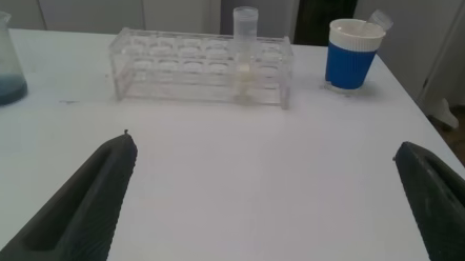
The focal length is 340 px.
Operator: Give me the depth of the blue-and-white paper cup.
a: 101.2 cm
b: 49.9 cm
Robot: b
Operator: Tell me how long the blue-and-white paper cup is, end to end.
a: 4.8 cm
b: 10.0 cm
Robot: b
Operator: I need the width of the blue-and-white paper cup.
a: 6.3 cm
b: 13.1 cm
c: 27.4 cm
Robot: a
